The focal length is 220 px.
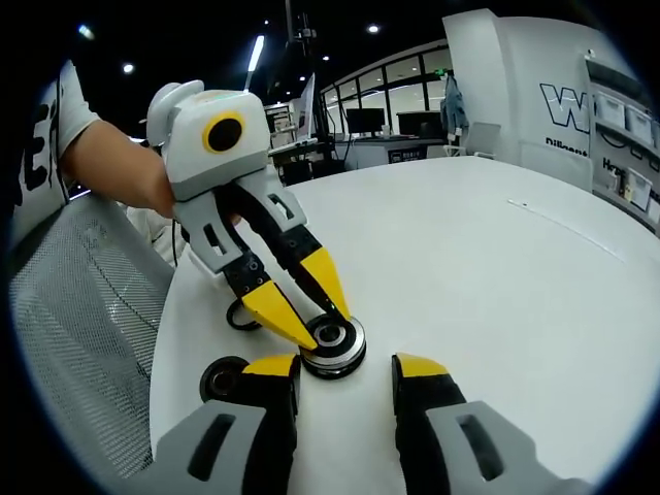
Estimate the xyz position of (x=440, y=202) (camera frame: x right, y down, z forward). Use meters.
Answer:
(0.173, -0.088, 0.344)

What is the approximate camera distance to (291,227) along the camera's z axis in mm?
143

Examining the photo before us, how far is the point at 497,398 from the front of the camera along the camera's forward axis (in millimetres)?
81

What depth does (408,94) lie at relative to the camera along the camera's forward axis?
2.764m

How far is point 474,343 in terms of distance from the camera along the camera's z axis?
4.70 inches

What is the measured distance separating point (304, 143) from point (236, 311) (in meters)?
0.610

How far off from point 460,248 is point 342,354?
0.594ft

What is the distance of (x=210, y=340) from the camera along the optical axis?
0.496 ft

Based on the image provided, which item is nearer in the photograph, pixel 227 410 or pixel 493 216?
pixel 227 410

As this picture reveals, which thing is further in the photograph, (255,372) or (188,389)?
(188,389)

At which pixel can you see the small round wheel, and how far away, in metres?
[335,345], 0.120 metres

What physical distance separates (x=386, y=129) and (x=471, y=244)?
232.2 cm

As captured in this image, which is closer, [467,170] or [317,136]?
[467,170]

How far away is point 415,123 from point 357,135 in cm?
86.0

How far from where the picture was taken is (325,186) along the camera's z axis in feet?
1.733

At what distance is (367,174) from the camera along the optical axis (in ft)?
1.908

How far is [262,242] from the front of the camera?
11.74 inches

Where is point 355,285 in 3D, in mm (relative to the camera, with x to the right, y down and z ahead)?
(13, 29, 195)
